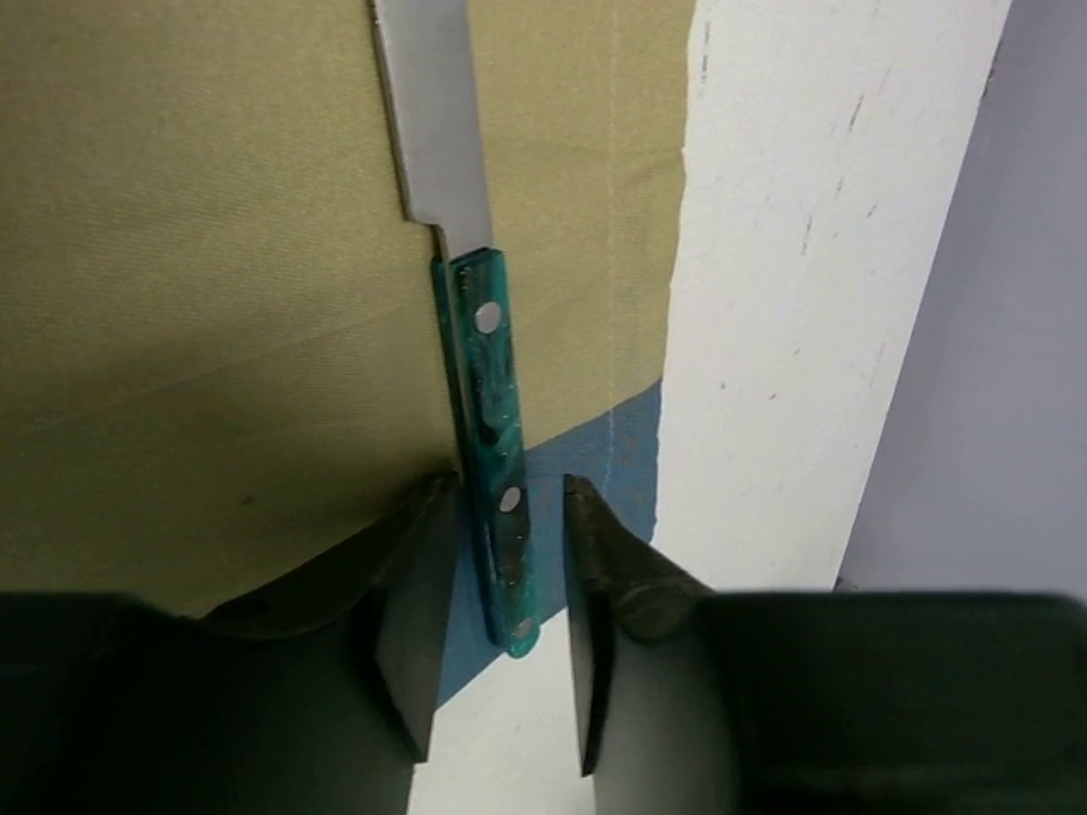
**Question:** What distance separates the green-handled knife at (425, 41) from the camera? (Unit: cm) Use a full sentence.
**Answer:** The green-handled knife at (425, 41) lies at roughly 10.4 cm from the camera.

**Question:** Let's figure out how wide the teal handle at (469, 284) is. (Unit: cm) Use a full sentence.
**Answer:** Width-wise, the teal handle at (469, 284) comes in at 1.5 cm.

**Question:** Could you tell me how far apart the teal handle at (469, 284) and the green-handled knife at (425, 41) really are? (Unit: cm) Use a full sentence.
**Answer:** The Euclidean distance from the teal handle at (469, 284) to the green-handled knife at (425, 41) measures 4.1 cm.

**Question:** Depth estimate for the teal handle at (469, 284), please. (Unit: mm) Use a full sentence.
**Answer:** In this image, the depth of the teal handle at (469, 284) is roughly 125 mm.

